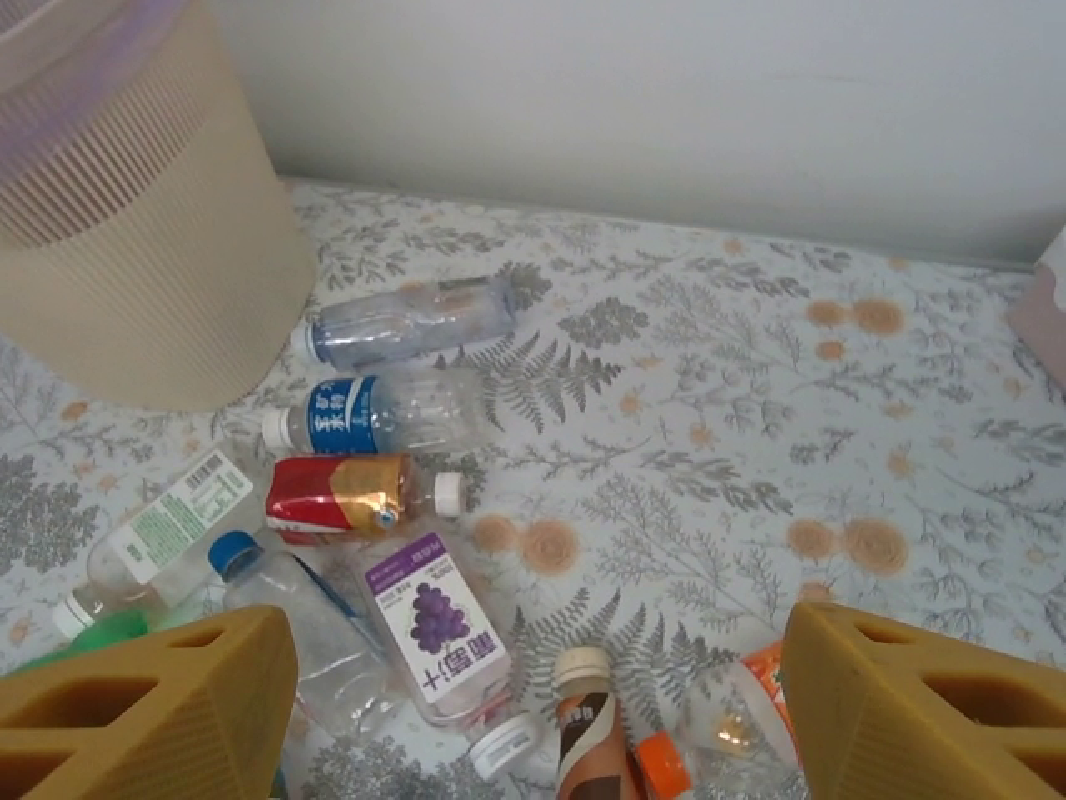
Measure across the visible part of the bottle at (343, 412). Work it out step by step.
True size ≈ 16.5 cm
Edge pixels: (263, 415), (483, 408)
Size in the image = √((483 − 263)² + (415 − 408)²) = 220 px
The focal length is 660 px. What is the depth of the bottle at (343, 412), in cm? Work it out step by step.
Distance from the camera = focal length × true size ÷ size in the image = 660 × 16.5 ÷ 220 = 49.5 cm
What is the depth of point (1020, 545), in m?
0.42
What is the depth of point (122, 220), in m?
0.40
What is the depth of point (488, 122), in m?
0.65
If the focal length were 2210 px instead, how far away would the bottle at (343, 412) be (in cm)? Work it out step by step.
Distance from the camera = focal length × true size ÷ size in the image = 2210 × 16.5 ÷ 220 = 165.8 cm
